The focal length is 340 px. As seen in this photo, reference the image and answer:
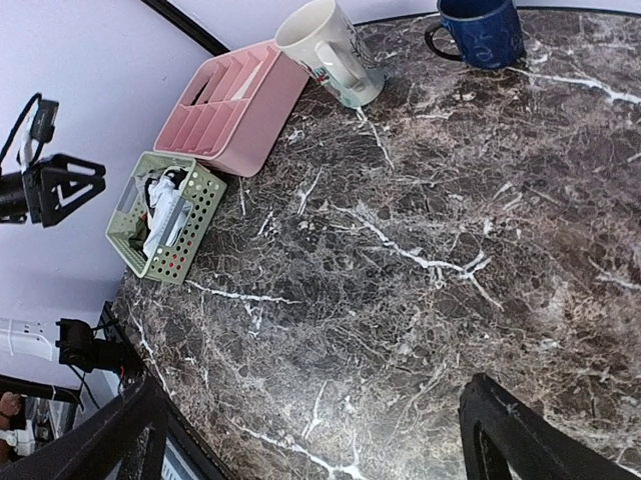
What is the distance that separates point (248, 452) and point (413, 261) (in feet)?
0.97

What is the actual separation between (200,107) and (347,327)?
1.697 feet

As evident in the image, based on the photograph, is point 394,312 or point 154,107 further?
point 154,107

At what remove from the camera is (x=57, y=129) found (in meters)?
0.59

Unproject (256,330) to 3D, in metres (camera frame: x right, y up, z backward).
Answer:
(-0.068, -0.114, -0.418)

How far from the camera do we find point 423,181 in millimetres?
349

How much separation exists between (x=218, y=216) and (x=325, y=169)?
211 millimetres

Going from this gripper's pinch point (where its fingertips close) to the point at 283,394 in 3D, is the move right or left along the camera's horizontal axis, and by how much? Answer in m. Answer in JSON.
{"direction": "left", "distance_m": 0.031}

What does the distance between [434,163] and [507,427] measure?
32.2cm

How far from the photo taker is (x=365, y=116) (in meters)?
0.43

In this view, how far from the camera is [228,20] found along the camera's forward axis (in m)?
0.69

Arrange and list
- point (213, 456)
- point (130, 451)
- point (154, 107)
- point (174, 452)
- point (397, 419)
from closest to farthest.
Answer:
point (130, 451)
point (397, 419)
point (213, 456)
point (174, 452)
point (154, 107)

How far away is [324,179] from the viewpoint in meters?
0.44

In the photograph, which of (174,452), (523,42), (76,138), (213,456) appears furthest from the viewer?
(76,138)

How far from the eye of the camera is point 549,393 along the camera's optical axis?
0.21 meters

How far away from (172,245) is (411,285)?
1.232ft

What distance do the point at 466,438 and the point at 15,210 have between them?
18.97 inches

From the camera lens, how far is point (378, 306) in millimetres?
332

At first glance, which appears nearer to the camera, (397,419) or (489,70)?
(397,419)

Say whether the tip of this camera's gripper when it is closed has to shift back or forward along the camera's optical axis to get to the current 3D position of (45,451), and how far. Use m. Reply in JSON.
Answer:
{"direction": "back", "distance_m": 0.045}

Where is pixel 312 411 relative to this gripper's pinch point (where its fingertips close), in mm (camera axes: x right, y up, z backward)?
(2, -129, -238)

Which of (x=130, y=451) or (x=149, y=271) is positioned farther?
(x=149, y=271)

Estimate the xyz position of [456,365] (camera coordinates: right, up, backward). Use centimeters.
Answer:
(12.6, -10.9, -26.6)

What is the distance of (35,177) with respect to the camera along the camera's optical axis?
302 mm

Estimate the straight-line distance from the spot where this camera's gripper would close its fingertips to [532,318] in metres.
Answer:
0.23

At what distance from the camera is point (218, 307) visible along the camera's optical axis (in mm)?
477

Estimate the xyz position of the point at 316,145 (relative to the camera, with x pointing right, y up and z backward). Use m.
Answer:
(0.008, 0.133, -0.470)
